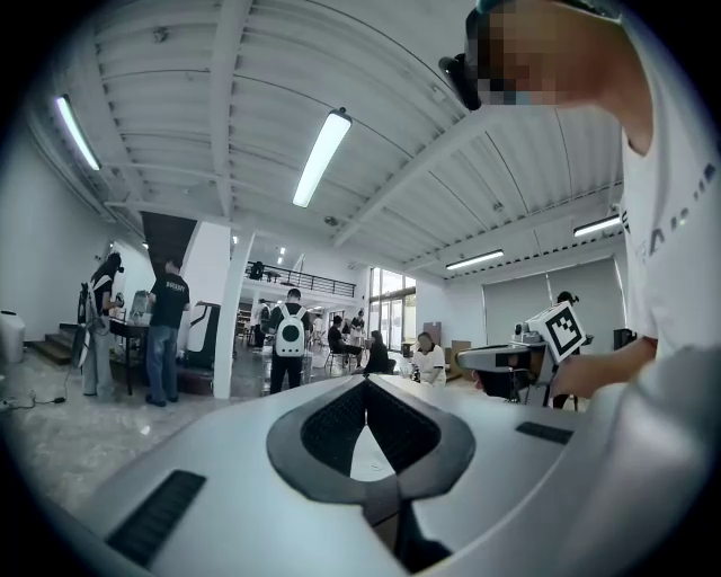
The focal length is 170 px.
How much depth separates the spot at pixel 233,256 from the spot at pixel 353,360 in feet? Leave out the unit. 4.9
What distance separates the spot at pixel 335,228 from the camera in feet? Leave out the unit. 9.4
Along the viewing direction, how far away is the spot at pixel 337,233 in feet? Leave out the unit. 9.7
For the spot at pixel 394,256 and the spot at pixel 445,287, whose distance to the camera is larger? spot at pixel 445,287
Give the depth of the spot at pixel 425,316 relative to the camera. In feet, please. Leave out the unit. 17.4
